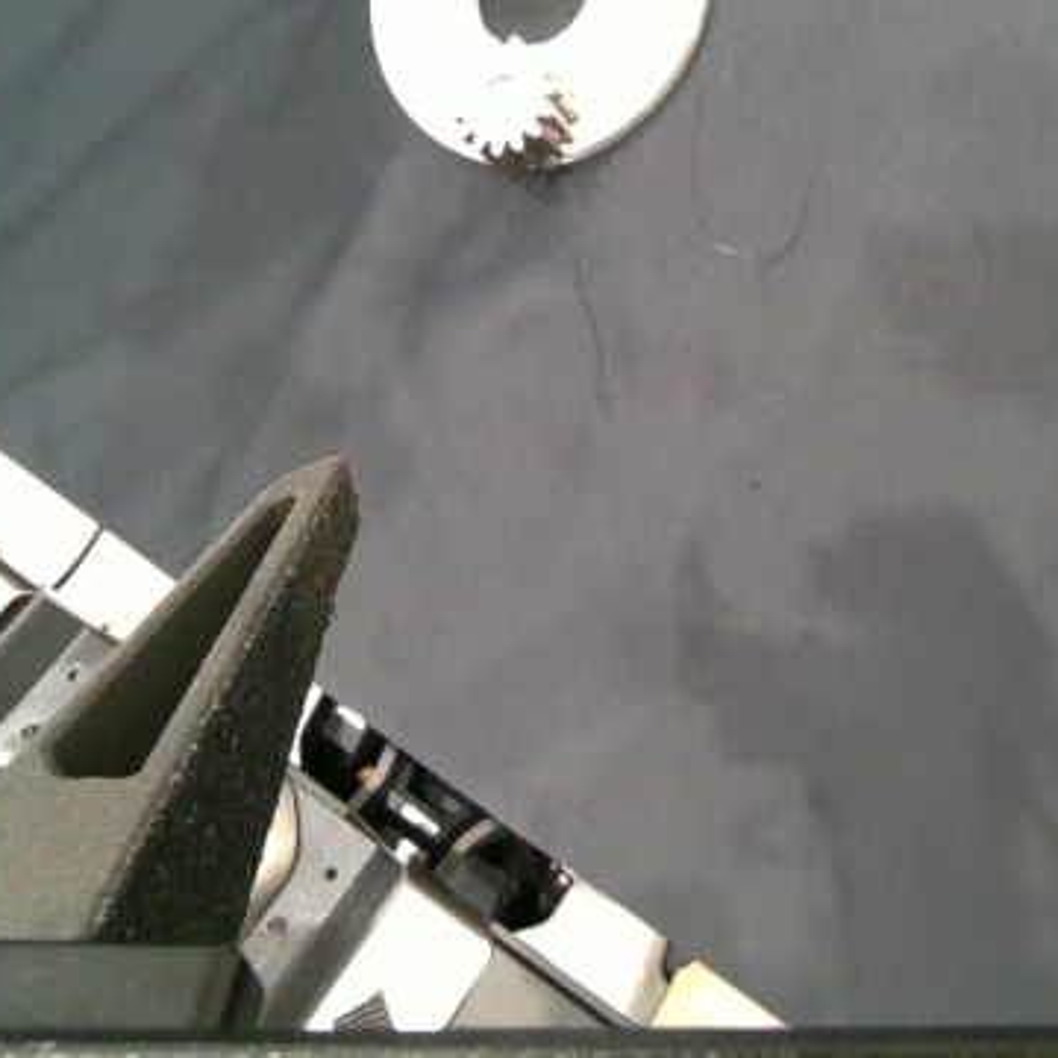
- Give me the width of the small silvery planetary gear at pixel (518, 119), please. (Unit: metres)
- Roughly 0.039 metres.
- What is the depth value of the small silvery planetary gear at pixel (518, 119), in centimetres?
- Roughly 35.3 centimetres.
